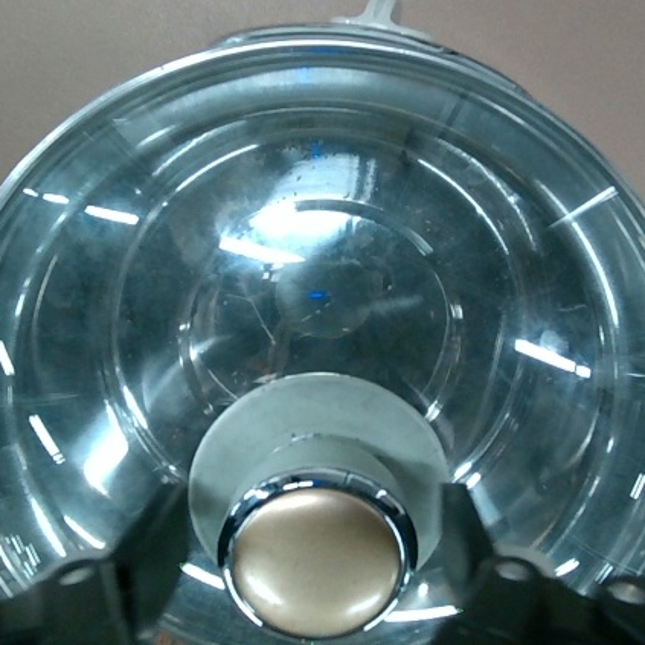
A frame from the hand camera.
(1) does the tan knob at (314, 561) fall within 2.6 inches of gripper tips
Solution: Yes
